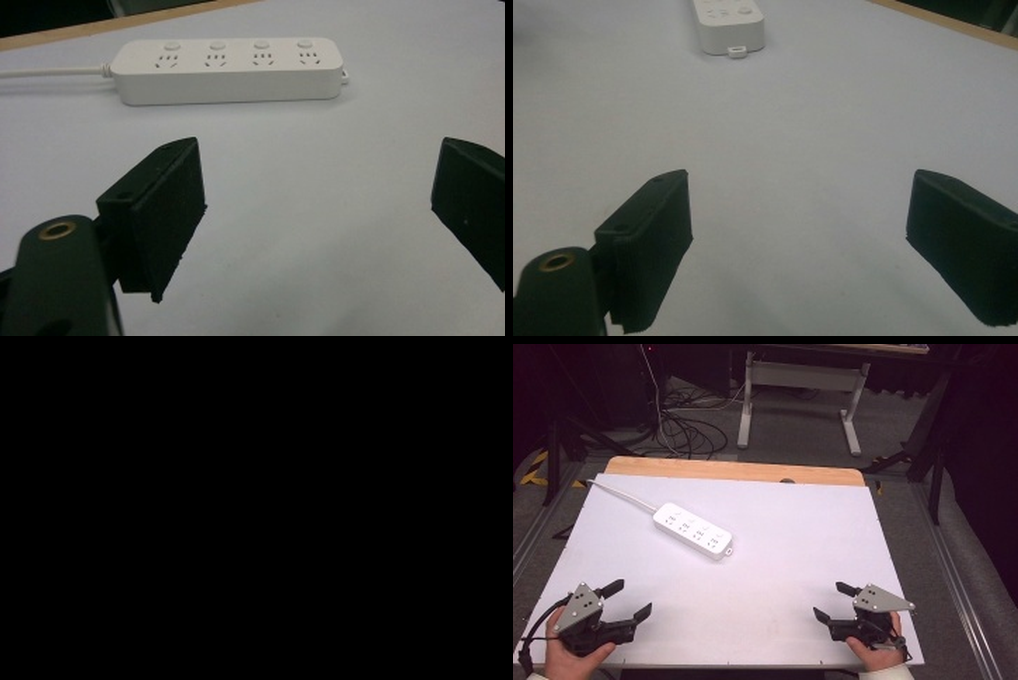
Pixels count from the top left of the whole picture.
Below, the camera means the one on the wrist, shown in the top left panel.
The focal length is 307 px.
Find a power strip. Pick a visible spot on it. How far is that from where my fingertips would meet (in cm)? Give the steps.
Where the fingertips would meet: pixel (325, 175), depth ≈ 11.2 cm
Power strip: pixel (227, 68), depth ≈ 26.4 cm
Ahead = object depth - fingertip depth = 26.4 - 11.2 = 15.2 cm
Right of the fingertips ≈ -7.0 cm
Down from the fingertips ≈ -8.9 cm
Total distance = √(ahead² + right² + down²) = √(15.2² + (-7.0)² + (-8.9)²) = 19.0 cm
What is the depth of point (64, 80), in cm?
30.1
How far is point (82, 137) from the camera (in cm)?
24.4
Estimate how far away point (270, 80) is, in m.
0.271
